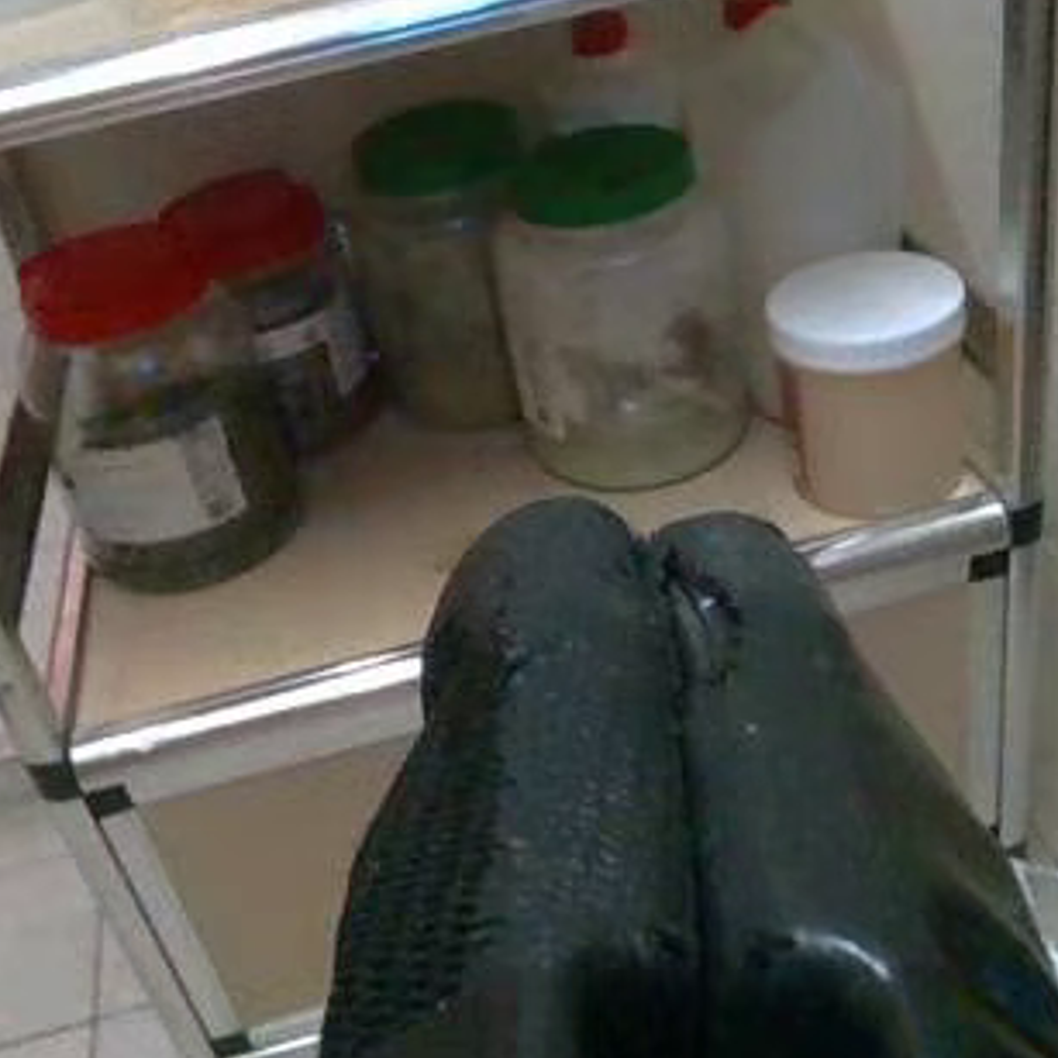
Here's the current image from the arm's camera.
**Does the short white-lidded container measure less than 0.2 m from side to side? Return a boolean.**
True

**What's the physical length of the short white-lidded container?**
About 0.149 m.

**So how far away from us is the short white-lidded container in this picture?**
About 0.742 m.

